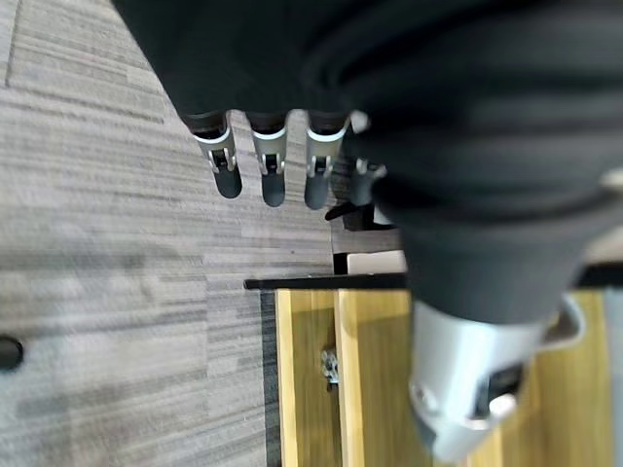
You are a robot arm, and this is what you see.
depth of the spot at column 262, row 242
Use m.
0.722 m.
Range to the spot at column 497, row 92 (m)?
Close to 0.046 m.
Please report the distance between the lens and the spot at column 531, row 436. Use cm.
I'd say 44.0 cm.
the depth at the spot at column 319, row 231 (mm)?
Depth: 832 mm.
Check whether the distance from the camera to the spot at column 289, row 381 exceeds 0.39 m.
yes
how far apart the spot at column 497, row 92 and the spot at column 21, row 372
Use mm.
It's about 670 mm.
